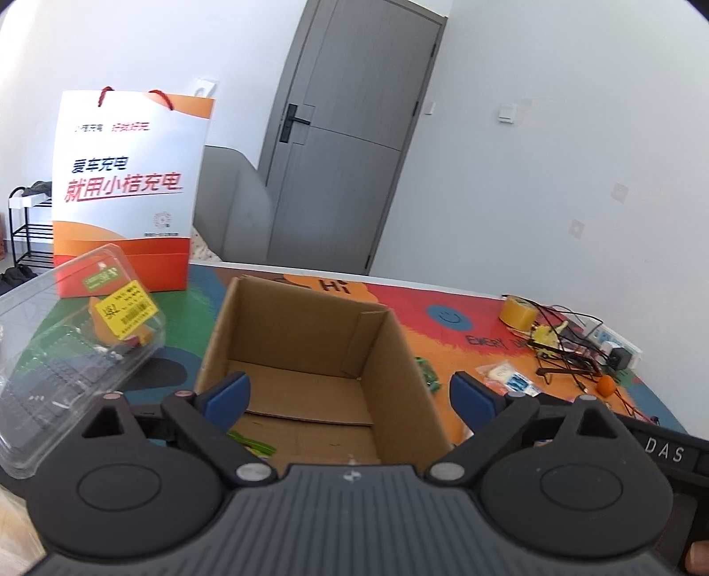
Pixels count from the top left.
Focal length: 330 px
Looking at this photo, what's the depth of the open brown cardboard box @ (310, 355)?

33.9 cm

